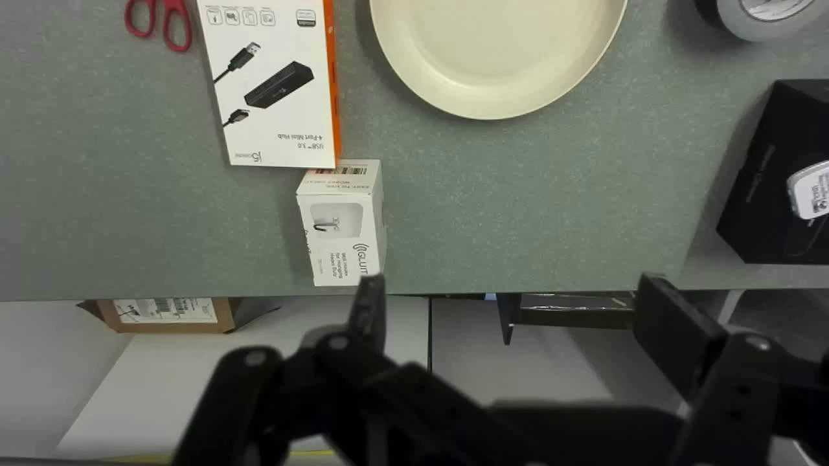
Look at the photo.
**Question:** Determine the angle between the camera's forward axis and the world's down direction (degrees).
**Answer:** 34

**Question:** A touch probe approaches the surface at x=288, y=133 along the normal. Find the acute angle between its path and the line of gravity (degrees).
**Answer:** 1

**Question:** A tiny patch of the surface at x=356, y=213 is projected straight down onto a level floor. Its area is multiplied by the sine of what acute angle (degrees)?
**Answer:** 89

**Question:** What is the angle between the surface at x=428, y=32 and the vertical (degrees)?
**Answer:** 84

